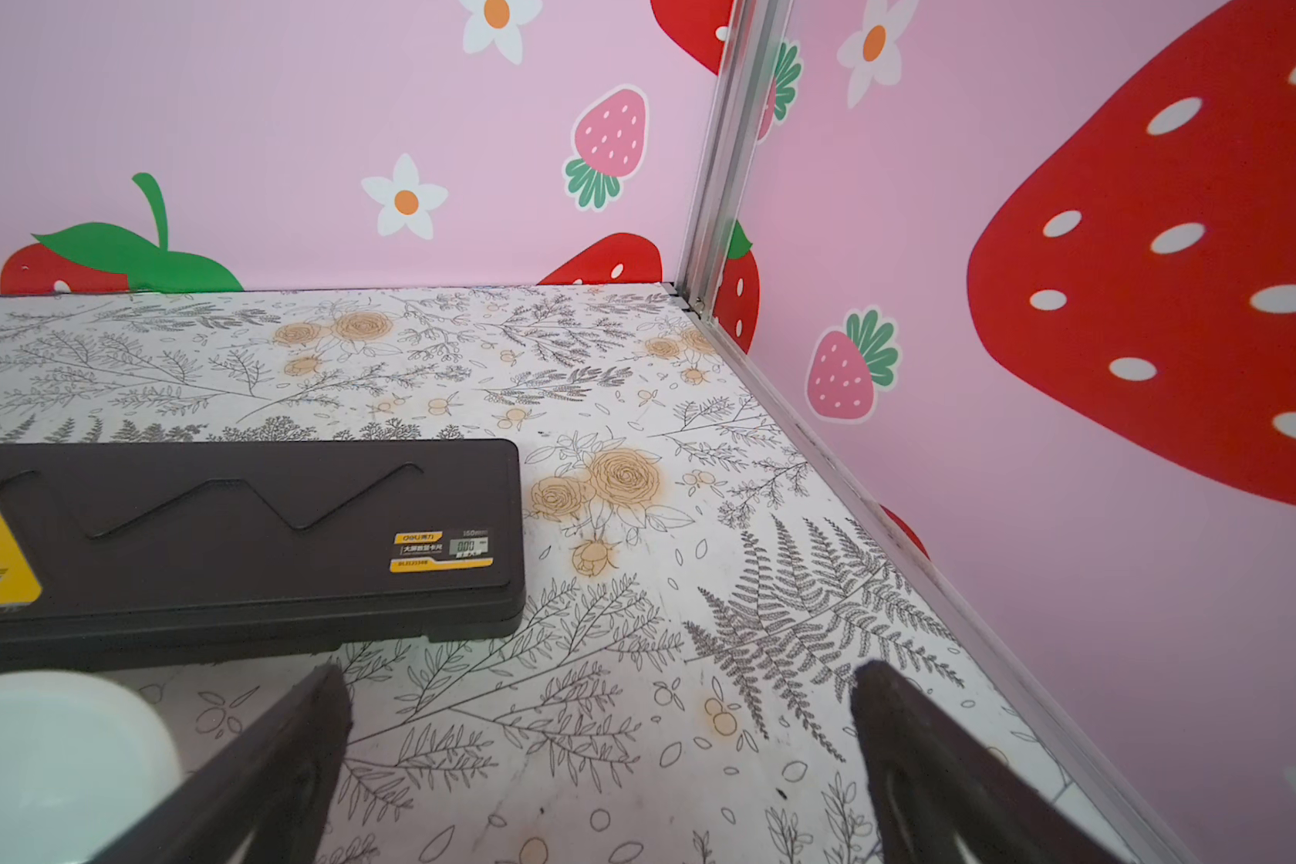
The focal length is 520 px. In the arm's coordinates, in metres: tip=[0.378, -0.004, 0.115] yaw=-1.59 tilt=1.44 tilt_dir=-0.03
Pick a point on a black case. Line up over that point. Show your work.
Black case: at (197, 551)
Where the gripper would land: below the picture
Error right in the picture ≈ -0.143 m
Error up in the picture ≈ 0.083 m
Picture right, in the arm's axes = (cos(yaw), sin(yaw)) = (cos(-1.59), sin(-1.59)) = (-0.019, -1.000)
Picture up, in the arm's axes = (-sin(yaw), cos(yaw)) = (1.000, -0.019)
Move = error right × picture right + error up × picture up = -0.143 × (-0.019, -1.000) + 0.083 × (1.000, -0.019) = (0.086, 0.141) m
Target = tip + move = (0.378, -0.004) + (0.086, 0.141) = (0.464, 0.137) m
Distance to move = √(0.086² + 0.141²) = 0.165 m
Lined up already (within 0.02 m)? 0.165 ≥ 0.02, so no
